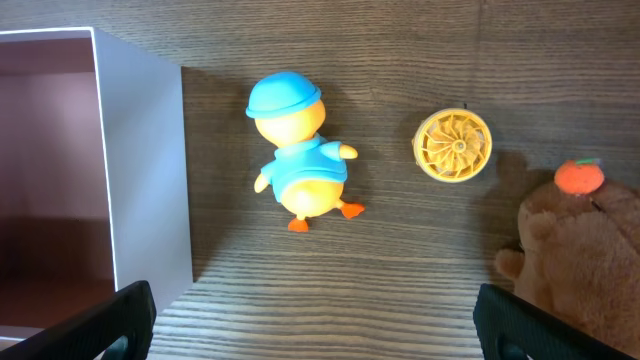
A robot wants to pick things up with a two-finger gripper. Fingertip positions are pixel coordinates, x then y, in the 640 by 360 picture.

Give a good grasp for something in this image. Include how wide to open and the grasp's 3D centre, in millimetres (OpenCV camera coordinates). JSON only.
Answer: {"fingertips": [[443, 193], [449, 96]], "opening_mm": 72, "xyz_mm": [96, -25, 241]}

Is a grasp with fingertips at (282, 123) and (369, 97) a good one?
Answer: No

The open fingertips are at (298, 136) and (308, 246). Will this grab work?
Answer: No

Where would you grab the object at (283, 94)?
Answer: [[250, 167], [366, 152]]

